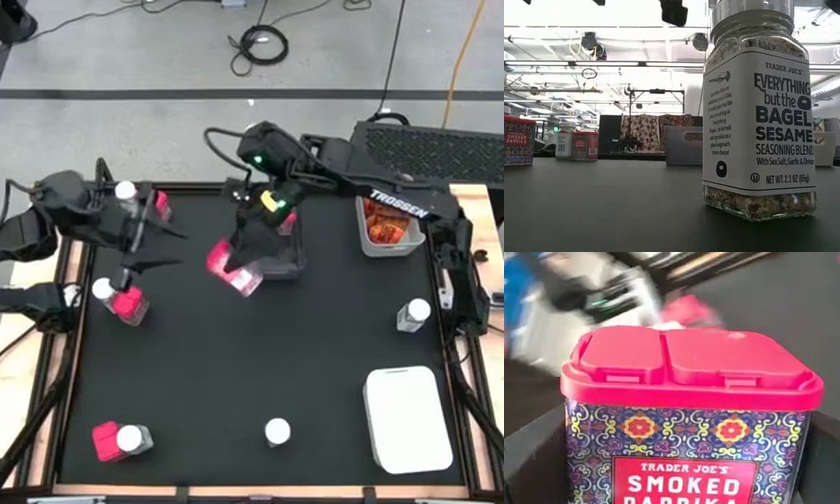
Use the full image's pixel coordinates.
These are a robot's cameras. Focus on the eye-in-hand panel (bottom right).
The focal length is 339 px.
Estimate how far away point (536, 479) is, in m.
0.069
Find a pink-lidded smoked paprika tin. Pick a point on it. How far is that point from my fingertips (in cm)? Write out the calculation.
Where the fingertips would meet: at (688, 415), depth ≈ 10.9 cm
Pink-lidded smoked paprika tin: at (689, 430), depth ≈ 8.1 cm
Forward = object depth - fingertip depth = 8.1 - 10.9 = -2.8 cm
Right of the fingertips ≈ -0.2 cm
Down from the fingertips ≈ -0.1 cm
Straight-line distance = √(forward² + right² + down²) = √((-2.8)² + (-0.2)² + (-0.1)²) = 2.8 cm
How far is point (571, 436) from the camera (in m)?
0.082
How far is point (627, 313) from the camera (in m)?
0.820
